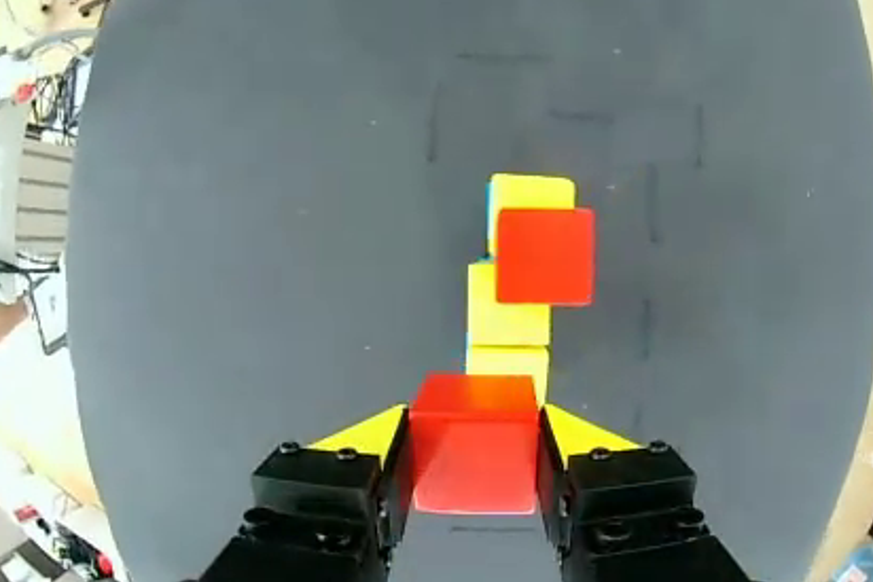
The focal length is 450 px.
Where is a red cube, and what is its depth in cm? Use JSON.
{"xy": [545, 244], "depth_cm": 13.5}
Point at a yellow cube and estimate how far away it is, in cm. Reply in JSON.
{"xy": [515, 360], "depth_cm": 16.5}
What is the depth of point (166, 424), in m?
0.26
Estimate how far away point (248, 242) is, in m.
0.26
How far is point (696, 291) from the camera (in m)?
0.25
